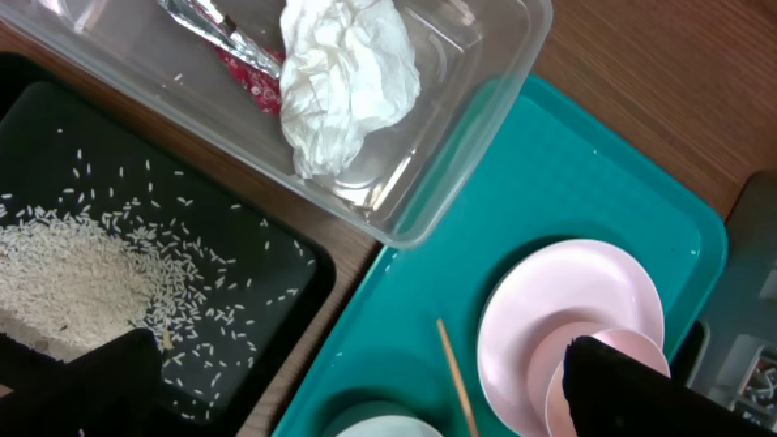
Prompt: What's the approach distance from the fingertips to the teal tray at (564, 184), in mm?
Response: 284mm

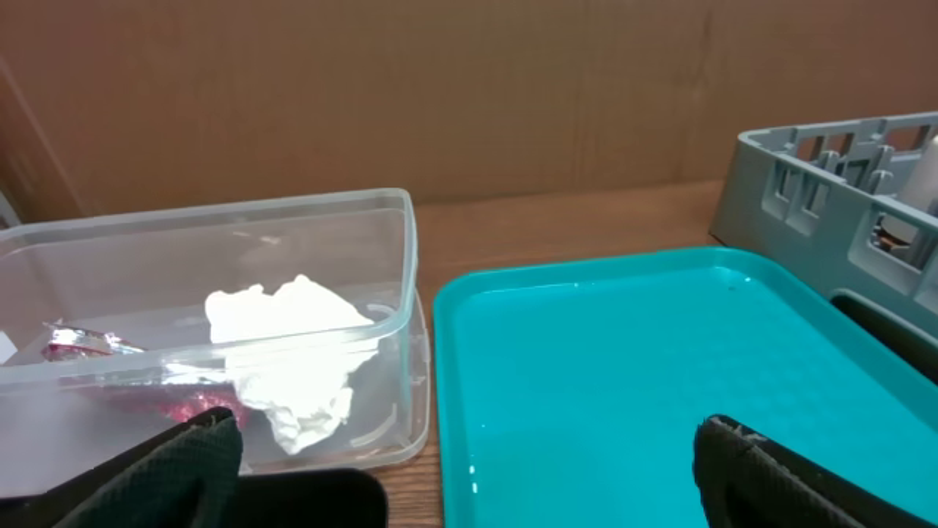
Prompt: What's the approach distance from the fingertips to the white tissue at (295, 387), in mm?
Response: 146mm

